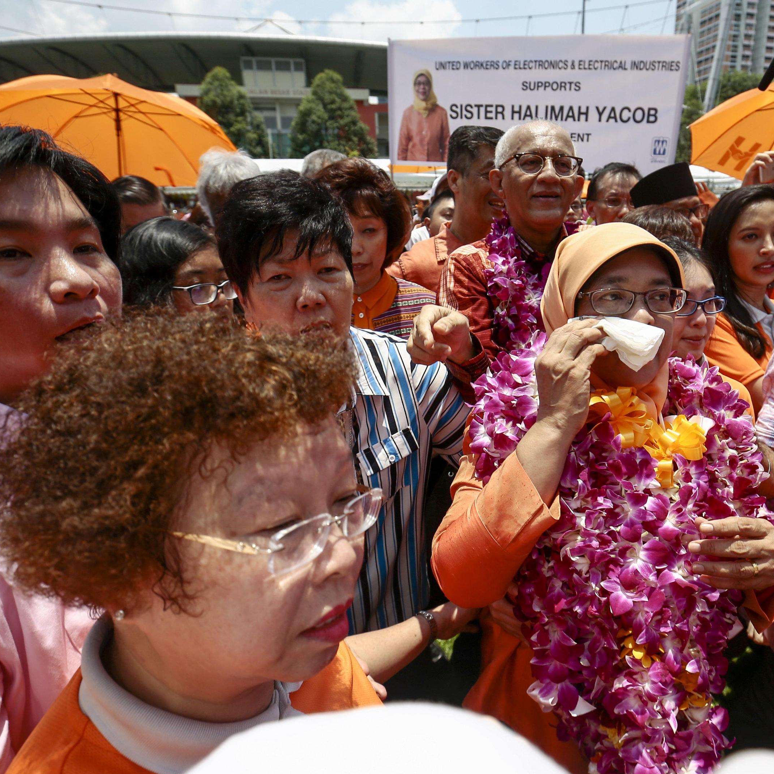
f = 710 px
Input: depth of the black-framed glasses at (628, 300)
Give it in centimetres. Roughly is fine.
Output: 93
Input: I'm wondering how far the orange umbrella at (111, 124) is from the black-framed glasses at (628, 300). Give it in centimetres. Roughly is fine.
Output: 217
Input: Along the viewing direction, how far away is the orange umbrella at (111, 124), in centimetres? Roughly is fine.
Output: 249
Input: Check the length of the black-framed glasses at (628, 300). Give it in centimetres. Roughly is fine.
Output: 14
